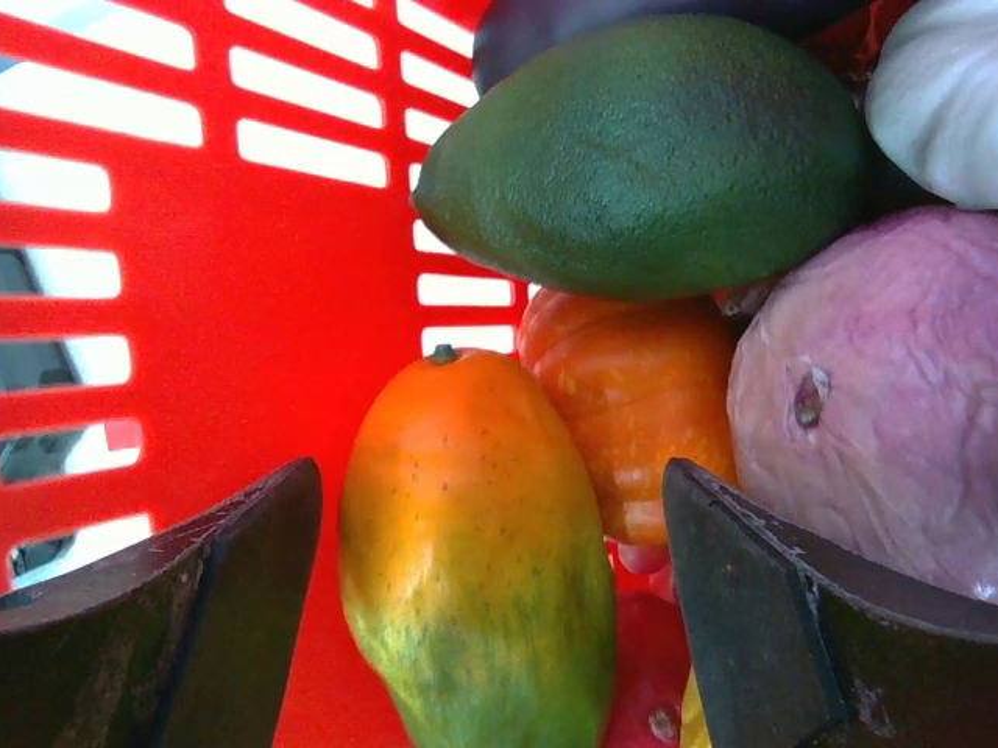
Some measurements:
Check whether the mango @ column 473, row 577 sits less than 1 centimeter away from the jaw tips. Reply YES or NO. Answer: NO
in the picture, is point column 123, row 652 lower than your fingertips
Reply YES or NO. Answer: YES
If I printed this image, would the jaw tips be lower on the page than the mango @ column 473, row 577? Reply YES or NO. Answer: NO
